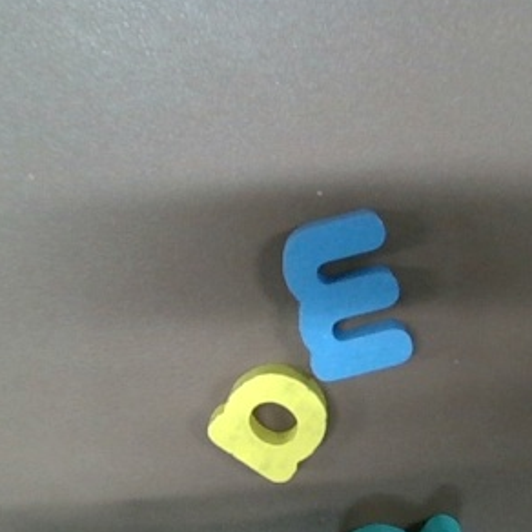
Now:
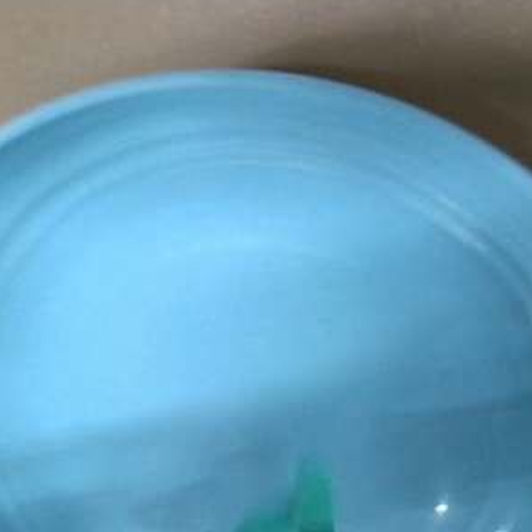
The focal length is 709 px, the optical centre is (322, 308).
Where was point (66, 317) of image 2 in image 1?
out of view
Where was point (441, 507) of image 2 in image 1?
out of view
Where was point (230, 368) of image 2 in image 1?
out of view
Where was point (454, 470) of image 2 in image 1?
out of view
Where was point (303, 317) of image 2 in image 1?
out of view
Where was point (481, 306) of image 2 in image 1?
out of view
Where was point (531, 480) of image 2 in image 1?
out of view
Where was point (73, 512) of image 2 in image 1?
out of view
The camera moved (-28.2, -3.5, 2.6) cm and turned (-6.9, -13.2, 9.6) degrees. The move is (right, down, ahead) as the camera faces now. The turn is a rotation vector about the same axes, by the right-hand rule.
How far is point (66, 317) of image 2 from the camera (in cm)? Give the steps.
In image 1: out of view, so can't triangulate
Depth ≈ 16.9 cm
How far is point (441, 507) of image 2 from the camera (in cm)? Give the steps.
In image 1: out of view, so can't triangulate
Depth ≈ 18.0 cm
